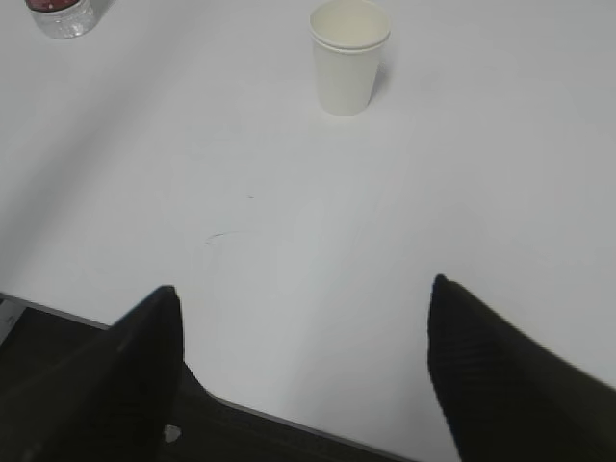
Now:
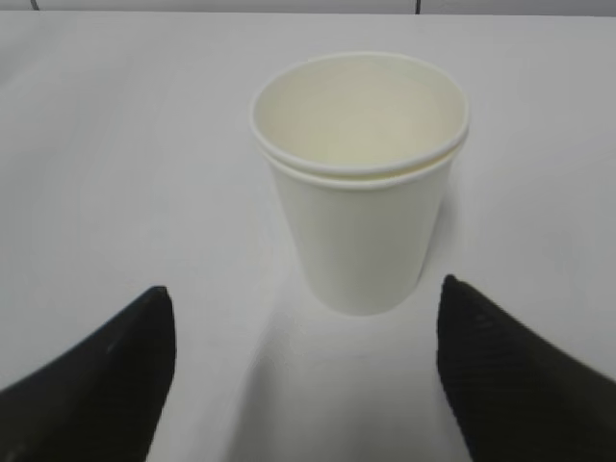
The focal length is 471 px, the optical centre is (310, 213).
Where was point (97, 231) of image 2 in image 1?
[208, 68]
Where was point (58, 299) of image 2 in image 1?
[197, 96]
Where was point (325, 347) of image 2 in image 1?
[320, 124]
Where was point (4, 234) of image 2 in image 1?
[159, 64]
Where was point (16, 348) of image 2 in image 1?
[183, 113]
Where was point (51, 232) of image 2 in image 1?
[184, 66]
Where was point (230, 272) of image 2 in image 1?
[277, 93]
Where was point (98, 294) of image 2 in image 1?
[216, 96]
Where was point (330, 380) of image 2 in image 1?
[321, 135]
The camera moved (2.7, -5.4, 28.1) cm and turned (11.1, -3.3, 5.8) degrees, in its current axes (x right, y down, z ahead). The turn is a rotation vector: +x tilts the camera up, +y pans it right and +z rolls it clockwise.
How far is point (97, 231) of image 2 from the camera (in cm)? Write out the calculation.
In image 1: (208, 68)
Lens distortion: small
With the camera's turn undone = (208, 68) rotated by (-11.1, 3.3, -5.8) degrees = (230, 173)
Shift in x = 230 - 97 = 133 px
Pixels from centre = 230 - 310 = -80 px
Depth = (focal length * move right - pixels from centre * move ahead) / shift = (471 * 2.7 - (-80) * 28.1) / 133 = (1271.7 - (-2248)) / 133 = 3519.7 / 133 = 26.5 cm
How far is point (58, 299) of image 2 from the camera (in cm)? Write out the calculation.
In image 1: (197, 96)
Lens distortion: small
With the camera's turn undone = (197, 96) rotated by (-11.1, 3.3, -5.8) degrees = (222, 200)
Shift in x = 222 - 58 = 164 px
Pixels from centre = 222 - 310 = -88 px
Depth = (focal length * move right - pixels from centre * move ahead) / shift = (471 * 2.7 - (-88) * 28.1) / 164 = (1271.7 - (-2472.8)) / 164 = 3744.5 / 164 = 22.8 cm
